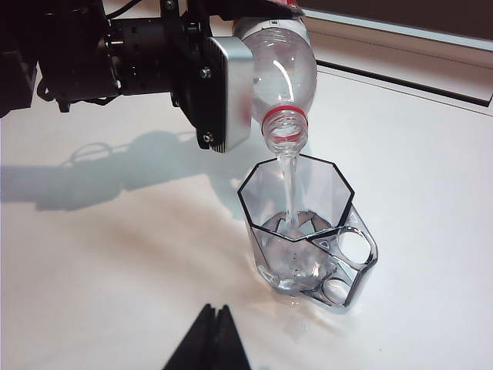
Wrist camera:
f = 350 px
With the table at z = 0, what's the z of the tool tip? 0.199 meters
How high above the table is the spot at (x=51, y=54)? 0.182 meters
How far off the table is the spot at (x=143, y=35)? 0.180 meters
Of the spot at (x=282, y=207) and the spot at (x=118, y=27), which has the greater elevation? the spot at (x=118, y=27)
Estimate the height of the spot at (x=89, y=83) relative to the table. 0.156 meters
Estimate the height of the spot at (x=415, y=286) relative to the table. 0.000 meters
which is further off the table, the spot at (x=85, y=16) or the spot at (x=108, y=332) the spot at (x=85, y=16)
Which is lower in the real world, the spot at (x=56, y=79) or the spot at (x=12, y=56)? the spot at (x=56, y=79)
